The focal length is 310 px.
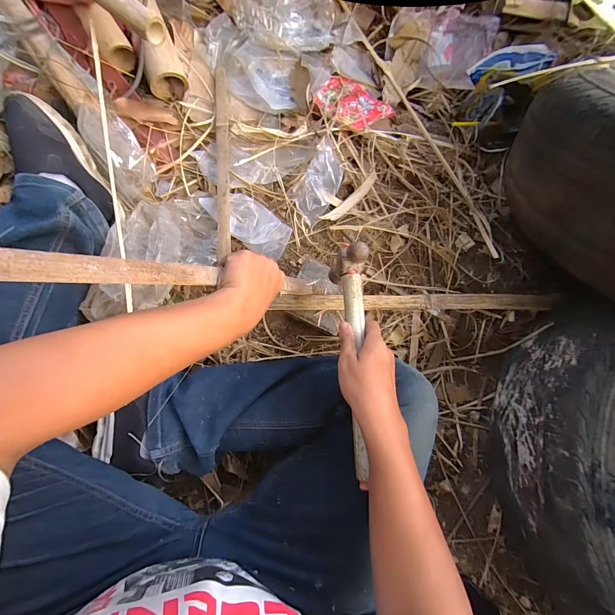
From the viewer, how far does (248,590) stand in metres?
0.283

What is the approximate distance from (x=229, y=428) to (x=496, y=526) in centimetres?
47.0

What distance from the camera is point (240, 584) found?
289 millimetres

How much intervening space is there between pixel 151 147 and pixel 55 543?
62.4 cm

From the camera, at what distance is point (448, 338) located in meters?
0.540

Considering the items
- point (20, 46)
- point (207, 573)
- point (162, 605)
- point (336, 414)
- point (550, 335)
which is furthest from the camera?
point (20, 46)

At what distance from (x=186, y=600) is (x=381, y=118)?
2.416ft

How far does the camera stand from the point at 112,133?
515 millimetres

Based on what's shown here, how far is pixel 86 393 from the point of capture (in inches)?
7.93

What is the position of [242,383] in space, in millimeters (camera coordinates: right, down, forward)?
(-101, 118, 478)

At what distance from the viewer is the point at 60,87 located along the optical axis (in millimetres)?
529

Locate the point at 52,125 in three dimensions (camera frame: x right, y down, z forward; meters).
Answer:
(-0.437, -0.311, 0.526)

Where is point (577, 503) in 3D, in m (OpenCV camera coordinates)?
(0.295, 0.214, 0.336)

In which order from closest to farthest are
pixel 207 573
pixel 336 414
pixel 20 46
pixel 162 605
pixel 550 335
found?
1. pixel 162 605
2. pixel 207 573
3. pixel 336 414
4. pixel 550 335
5. pixel 20 46

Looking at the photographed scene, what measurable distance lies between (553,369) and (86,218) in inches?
28.54

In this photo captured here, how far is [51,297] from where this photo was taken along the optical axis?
45.8 cm

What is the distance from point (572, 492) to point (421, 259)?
1.242 feet

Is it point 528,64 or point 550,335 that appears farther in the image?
point 528,64

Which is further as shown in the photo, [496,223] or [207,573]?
[496,223]

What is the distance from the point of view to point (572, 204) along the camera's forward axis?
361 millimetres

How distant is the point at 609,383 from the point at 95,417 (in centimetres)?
50.8

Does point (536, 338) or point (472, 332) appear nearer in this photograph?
point (536, 338)

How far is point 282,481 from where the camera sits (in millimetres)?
411
